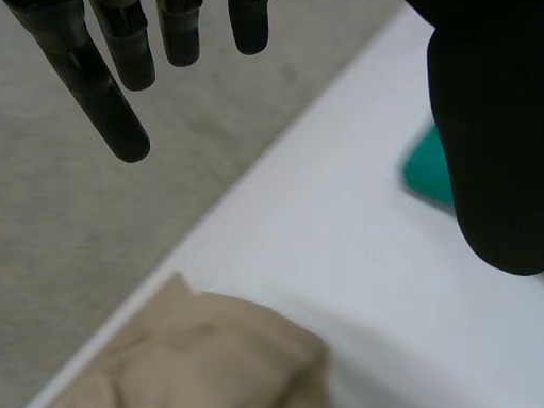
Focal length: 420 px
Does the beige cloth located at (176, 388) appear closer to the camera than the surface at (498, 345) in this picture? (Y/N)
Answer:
N.
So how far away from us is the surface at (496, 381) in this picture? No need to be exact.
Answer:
About 9 inches.
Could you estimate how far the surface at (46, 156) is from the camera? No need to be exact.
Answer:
About 22 inches.
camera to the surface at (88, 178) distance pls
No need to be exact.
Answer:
About 23 inches.
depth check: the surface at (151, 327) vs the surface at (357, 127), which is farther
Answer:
The surface at (357, 127).
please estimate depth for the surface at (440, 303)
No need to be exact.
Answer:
About 11 inches.
